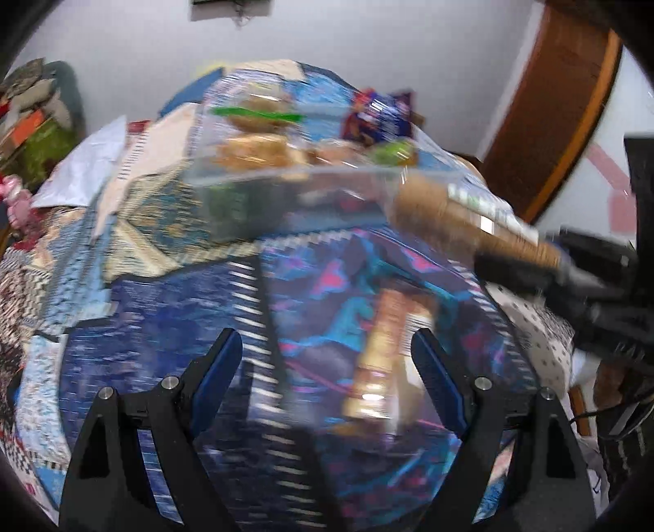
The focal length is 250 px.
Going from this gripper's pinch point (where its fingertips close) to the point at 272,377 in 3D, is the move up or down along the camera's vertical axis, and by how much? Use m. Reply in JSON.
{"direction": "down", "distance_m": 0.036}

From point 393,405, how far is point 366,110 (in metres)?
0.29

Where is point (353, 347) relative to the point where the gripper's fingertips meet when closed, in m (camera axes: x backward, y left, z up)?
(-0.032, -0.018, -0.021)

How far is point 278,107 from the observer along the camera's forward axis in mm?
197

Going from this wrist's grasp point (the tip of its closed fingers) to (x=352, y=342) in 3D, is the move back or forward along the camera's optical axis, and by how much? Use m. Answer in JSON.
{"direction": "forward", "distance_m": 0.034}

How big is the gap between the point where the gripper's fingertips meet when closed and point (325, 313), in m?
0.05

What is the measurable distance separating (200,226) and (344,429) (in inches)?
8.23

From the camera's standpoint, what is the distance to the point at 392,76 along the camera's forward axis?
1.19 meters

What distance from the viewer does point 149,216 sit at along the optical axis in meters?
0.22

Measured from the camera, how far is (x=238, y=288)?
7.07 inches

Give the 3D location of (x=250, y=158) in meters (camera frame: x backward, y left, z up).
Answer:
(-0.161, 0.055, 0.075)

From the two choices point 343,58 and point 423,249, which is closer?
point 423,249

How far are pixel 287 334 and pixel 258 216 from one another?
0.10 metres

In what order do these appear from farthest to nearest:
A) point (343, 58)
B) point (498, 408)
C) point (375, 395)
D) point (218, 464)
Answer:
point (343, 58)
point (375, 395)
point (218, 464)
point (498, 408)

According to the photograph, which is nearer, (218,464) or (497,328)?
(218,464)

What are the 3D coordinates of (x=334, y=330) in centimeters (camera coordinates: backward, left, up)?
(-16.9, -0.4, -4.6)

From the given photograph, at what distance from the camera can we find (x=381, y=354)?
16.1 cm

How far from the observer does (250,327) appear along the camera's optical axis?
162 mm

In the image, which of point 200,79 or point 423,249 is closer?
point 423,249

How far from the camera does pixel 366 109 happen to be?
0.25 meters

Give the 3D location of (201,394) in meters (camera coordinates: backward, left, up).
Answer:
(-0.065, 0.041, -0.042)

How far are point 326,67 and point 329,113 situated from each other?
38.92 inches

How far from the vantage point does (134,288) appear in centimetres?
16.5

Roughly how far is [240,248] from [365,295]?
0.11m

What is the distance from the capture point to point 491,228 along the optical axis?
0.11 metres

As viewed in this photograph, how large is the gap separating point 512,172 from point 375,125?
1953 mm

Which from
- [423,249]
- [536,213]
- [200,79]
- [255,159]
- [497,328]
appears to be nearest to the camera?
[255,159]
